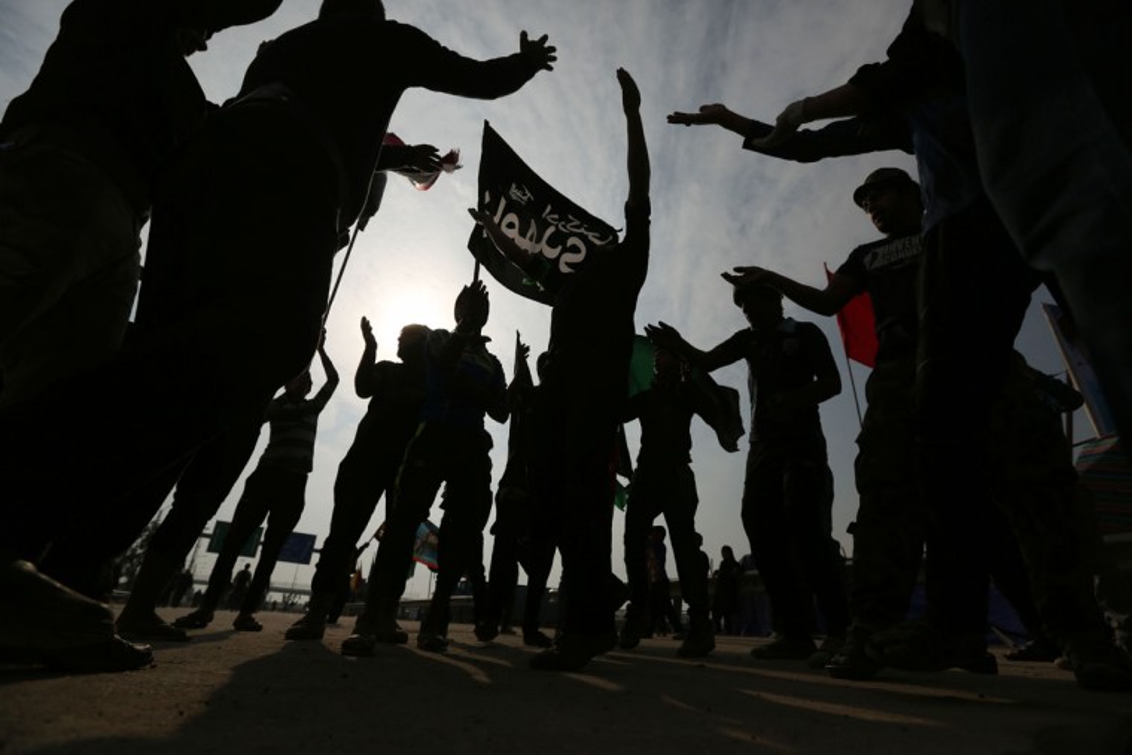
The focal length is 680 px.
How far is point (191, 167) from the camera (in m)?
1.456
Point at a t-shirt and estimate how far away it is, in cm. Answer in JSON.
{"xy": [599, 317], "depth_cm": 238.1}
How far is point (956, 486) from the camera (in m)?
1.668
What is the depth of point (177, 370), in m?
1.278
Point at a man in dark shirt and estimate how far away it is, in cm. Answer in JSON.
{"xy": [589, 408], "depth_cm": 221.3}
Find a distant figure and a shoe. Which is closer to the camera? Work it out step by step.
Distant figure: pixel (268, 496), depth ≈ 387.5 cm
Shoe: pixel (930, 650), depth ≈ 162.1 cm
Depths: 162.1 < 387.5
Answer: shoe
